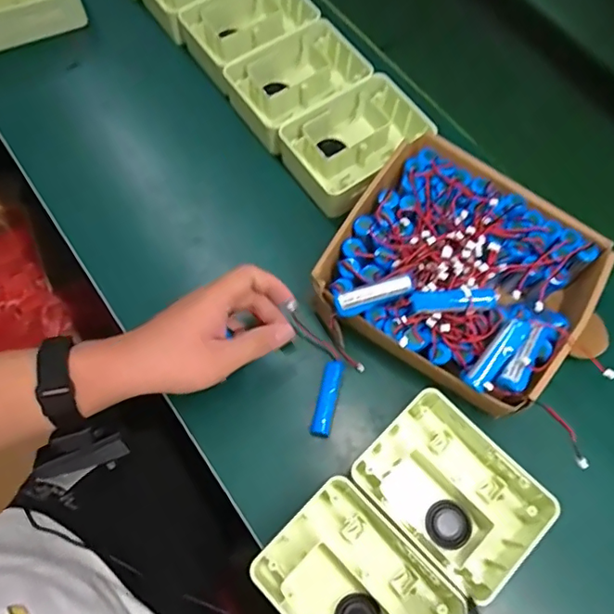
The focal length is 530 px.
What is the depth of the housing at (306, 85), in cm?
62.4
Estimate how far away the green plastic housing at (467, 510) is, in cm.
44.9
